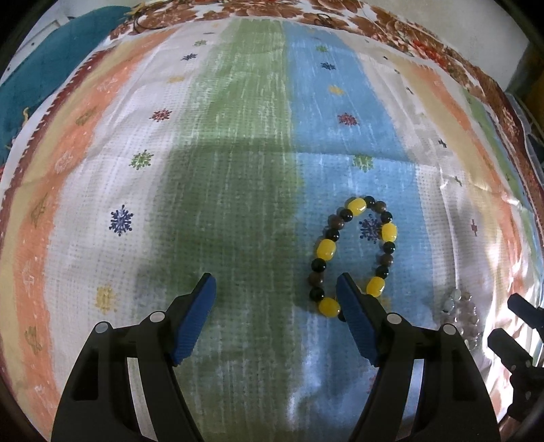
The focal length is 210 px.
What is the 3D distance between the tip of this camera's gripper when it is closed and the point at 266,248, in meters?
0.020

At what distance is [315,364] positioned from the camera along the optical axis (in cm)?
10.8

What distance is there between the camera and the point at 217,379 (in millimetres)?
95

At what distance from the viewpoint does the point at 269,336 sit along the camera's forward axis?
112 mm

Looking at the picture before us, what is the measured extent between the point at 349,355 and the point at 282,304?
5.8 centimetres

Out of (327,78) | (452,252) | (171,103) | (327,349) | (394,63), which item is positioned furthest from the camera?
(394,63)

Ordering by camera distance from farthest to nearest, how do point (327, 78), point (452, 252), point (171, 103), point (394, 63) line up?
point (394, 63) → point (327, 78) → point (171, 103) → point (452, 252)

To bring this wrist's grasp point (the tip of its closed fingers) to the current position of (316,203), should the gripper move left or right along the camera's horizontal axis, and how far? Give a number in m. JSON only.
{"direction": "right", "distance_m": 0.029}

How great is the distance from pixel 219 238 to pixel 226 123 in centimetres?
10.3

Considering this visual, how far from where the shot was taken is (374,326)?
0.226 feet

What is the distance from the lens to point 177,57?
199mm

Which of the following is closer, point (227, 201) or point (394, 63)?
point (227, 201)

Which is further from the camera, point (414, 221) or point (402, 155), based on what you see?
point (402, 155)

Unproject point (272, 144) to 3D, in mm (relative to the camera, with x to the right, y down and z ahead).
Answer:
(-2, -65, 160)

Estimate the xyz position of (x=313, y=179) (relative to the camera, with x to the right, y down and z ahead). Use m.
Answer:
(0.028, -0.034, 0.153)

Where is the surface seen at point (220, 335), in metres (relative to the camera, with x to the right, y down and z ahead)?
(-0.032, 0.065, 0.107)

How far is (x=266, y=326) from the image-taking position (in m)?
0.114

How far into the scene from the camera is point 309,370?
0.105 metres

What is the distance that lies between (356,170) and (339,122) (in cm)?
5.7

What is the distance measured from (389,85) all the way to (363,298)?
0.996 feet

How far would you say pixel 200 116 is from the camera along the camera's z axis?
165 millimetres

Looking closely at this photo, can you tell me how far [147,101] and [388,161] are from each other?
25.4 cm

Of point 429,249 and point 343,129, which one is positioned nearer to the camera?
point 429,249

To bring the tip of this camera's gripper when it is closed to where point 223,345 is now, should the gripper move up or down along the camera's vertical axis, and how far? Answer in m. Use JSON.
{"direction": "down", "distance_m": 0.036}

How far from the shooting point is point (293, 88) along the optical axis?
0.624ft

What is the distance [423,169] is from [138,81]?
35.3cm

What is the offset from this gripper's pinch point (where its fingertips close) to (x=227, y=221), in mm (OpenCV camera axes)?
(-31, -37, 5)
